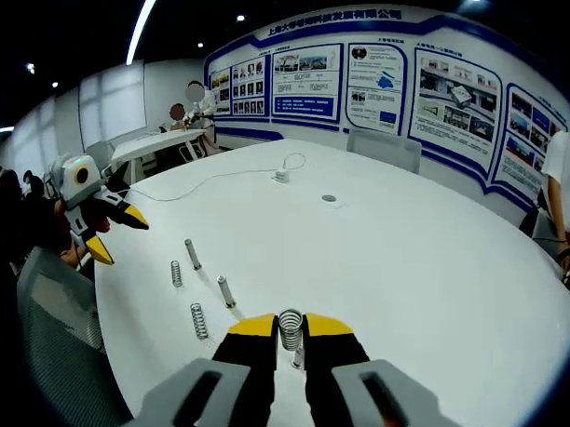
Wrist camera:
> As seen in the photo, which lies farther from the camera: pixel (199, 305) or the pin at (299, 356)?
Pixel (199, 305).
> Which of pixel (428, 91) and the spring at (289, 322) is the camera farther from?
Pixel (428, 91).
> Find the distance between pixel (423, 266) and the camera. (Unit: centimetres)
Approx. 30 cm.
